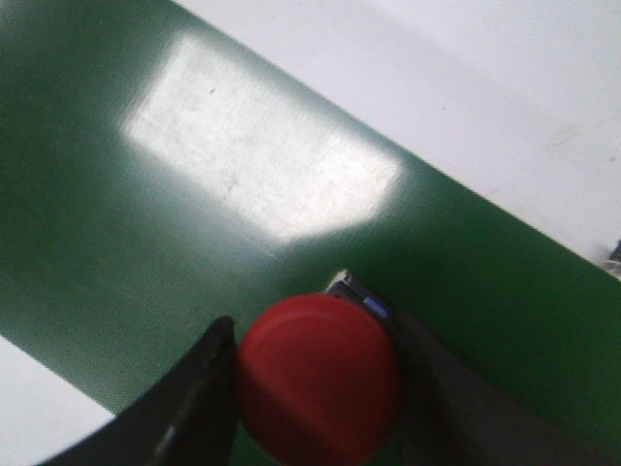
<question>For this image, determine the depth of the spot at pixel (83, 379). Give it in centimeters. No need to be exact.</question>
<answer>Around 19 centimeters</answer>
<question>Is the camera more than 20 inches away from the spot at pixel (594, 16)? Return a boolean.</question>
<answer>False</answer>
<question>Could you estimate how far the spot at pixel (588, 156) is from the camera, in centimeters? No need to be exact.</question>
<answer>Around 25 centimeters</answer>
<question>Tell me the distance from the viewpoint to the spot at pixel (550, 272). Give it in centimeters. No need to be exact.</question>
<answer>Around 18 centimeters</answer>
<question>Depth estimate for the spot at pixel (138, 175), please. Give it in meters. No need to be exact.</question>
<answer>Around 0.19 meters</answer>
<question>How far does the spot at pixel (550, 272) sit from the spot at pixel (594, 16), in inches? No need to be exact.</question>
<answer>Around 6 inches</answer>
